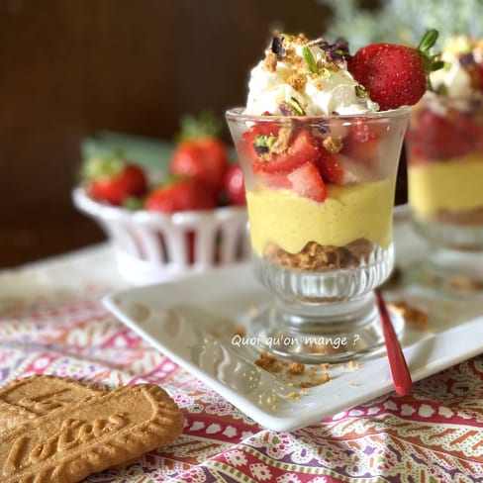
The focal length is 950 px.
I'm trying to tell which is farther from the camera, the white fluted bowl near (169, 240) or the yellow pastry cream layer near (322, 218). Ranking the white fluted bowl near (169, 240) and the yellow pastry cream layer near (322, 218) by depth, the farther comes out as the white fluted bowl.
In the real world, how long is the glass dessert cup near (321, 227)? The longest side of the glass dessert cup near (321, 227) is approximately 10.6 centimetres.
how big is the yellow pastry cream layer near (322, 218) lengthwise The estimate for the length of the yellow pastry cream layer near (322, 218) is 6.1 centimetres.
The whole strawberry near (395, 71) vs the bowl of strawberries near (169, 208), which is nearer the lens? Between the whole strawberry near (395, 71) and the bowl of strawberries near (169, 208), the one that comes first in depth is the whole strawberry.
